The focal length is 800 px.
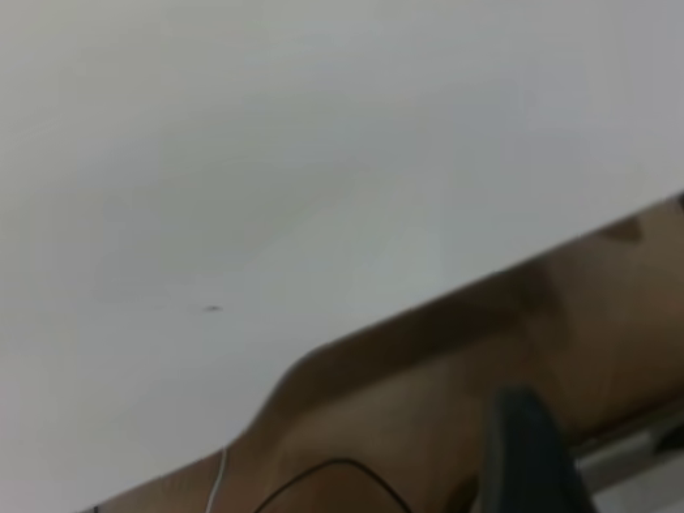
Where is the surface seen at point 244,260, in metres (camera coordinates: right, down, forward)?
(-0.044, 0.002, 0.364)

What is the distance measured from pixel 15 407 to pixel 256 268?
0.391 ft

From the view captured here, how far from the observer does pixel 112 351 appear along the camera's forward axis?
13.87 inches

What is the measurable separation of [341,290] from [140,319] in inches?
3.57

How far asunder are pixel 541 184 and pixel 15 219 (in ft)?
0.801

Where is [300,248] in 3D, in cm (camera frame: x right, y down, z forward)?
(-1.9, -0.4, 36.7)

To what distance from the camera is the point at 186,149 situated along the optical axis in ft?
1.243

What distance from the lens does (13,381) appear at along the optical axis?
1.143 ft

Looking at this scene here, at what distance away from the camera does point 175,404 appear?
0.346 meters

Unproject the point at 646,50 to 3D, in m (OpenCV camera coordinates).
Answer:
(0.149, -0.101, 0.396)

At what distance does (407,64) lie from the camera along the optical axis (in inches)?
15.46

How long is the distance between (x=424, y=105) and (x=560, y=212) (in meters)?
0.082

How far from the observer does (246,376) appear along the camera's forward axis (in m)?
0.349

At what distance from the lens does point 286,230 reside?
369 mm

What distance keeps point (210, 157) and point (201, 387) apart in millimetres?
108

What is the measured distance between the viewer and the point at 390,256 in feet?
1.202

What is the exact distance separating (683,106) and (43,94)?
0.306 metres

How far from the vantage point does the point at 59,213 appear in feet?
1.212
